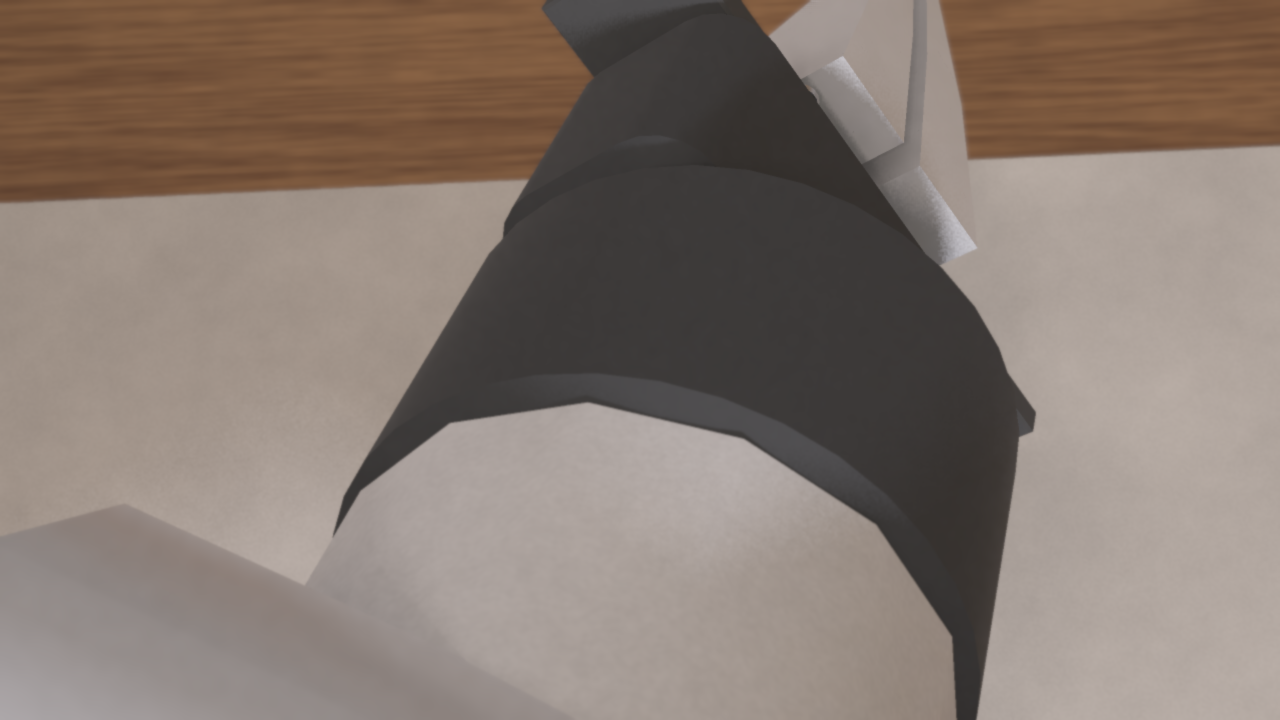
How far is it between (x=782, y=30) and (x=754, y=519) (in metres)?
0.161

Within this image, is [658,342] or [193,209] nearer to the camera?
[658,342]

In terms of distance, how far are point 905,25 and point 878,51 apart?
24mm

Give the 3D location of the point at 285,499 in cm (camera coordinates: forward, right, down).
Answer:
(43.7, -8.4, 3.3)

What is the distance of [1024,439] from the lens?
447 mm

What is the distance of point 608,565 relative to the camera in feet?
0.542

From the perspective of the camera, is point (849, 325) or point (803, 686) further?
point (849, 325)

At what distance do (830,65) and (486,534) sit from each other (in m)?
0.118

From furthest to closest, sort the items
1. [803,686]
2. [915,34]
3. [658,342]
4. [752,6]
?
[752,6]
[915,34]
[658,342]
[803,686]

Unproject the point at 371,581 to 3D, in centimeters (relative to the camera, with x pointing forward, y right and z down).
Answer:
(17.0, -2.5, 2.0)

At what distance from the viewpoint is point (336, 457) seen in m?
0.443

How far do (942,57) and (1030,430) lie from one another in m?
0.070

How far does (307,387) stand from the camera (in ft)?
1.487

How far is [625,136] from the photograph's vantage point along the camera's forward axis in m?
0.228

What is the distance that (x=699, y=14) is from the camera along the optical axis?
0.846 feet

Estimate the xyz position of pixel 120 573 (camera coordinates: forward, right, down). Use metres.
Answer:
(0.147, -0.041, 0.017)

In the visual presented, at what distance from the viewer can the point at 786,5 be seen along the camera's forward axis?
65.74 inches

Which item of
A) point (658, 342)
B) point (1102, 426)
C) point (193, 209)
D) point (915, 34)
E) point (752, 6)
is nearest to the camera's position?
point (658, 342)

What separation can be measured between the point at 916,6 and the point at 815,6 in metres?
0.020

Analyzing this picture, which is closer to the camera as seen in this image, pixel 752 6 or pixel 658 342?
pixel 658 342

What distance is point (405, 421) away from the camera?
0.195 m

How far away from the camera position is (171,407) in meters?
0.450

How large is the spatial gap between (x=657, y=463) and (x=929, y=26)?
16.4cm
